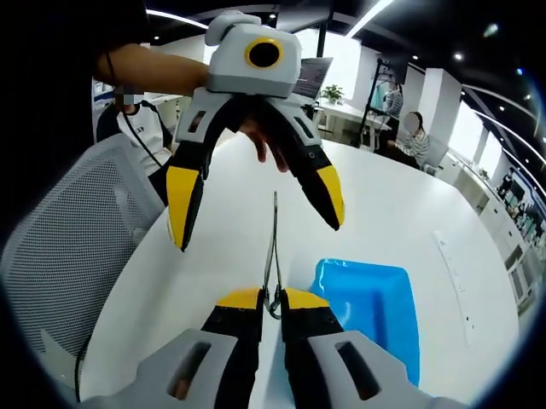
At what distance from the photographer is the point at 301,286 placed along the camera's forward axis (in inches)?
8.11

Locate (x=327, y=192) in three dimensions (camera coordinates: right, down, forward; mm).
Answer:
(40, -12, 132)

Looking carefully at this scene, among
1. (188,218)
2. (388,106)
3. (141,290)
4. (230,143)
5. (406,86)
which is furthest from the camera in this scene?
(406,86)

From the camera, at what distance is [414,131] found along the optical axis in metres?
1.460

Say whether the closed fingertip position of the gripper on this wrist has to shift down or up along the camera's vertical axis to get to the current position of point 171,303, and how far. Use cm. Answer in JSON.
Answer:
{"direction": "down", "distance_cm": 4.9}

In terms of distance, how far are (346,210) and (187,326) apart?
324mm

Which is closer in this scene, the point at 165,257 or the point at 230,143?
the point at 165,257

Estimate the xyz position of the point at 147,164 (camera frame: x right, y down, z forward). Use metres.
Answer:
(-0.582, -0.204, 0.662)

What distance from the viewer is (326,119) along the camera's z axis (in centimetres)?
303.3

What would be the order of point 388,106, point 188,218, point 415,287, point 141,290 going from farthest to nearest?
point 388,106 > point 415,287 > point 141,290 > point 188,218

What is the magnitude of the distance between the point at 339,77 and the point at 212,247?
4.372 m

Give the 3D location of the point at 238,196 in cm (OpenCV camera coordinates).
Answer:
(-6.5, -2.2, 32.6)

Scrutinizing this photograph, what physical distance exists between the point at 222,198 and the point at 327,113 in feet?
6.914

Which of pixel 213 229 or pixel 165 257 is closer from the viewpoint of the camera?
pixel 165 257

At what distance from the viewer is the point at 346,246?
0.263 m

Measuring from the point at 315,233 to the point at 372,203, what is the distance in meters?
0.187

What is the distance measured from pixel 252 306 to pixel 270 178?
12.81 inches

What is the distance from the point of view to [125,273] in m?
0.172

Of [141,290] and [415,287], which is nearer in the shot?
[141,290]

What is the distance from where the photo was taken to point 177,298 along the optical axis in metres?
0.169

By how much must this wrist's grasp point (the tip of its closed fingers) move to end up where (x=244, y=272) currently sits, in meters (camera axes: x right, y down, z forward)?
(-0.041, 0.018, 0.088)

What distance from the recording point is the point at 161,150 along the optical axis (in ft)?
2.487

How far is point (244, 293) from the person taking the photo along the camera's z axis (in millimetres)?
97

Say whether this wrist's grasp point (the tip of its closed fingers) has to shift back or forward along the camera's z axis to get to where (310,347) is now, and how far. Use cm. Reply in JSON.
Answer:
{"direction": "back", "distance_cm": 7.5}

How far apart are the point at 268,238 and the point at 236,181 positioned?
15.8 cm

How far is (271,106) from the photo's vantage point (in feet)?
0.467

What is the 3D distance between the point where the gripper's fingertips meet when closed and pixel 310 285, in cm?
9.9
